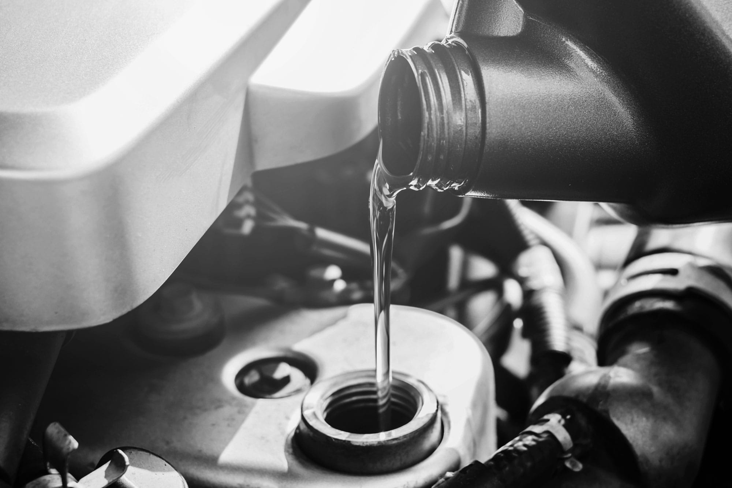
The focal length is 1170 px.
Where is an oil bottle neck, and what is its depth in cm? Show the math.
Location: (431, 116)
Endpoints: (429, 185), (432, 43)
Span in pixels = √((432 - 429)² + (185 - 43)²) = 142 px
Physical span ≈ 4.0 cm
Depth = focal length × physical span / span in pixels = 1170 × 4.0 / 142 = 33.0 cm
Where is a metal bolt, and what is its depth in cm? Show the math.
Location: (272, 379)
Endpoints: (238, 380), (309, 379)
Span in pixels = √((309 - 238)² + (380 - 379)²) = 71 px
Physical span ≈ 2.5 cm
Depth = focal length × physical span / span in pixels = 1170 × 2.5 / 71 = 41.2 cm
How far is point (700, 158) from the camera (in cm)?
33.8
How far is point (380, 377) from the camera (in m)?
0.389
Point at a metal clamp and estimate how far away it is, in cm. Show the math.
Location: (552, 428)
Endpoints: (535, 423), (574, 444)
Span in pixels = √((574 - 535)² + (444 - 423)²) = 44 px
Physical span ≈ 1.4 cm
Depth = focal length × physical span / span in pixels = 1170 × 1.4 / 44 = 37.2 cm
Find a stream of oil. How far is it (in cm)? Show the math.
Location: (382, 281)
Endpoints: (380, 149), (384, 431)
Span in pixels = √((384 - 380)² + (431 - 149)²) = 282 px
Physical span ≈ 9.4 cm
Depth = focal length × physical span / span in pixels = 1170 × 9.4 / 282 = 39.0 cm
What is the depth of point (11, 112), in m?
0.293
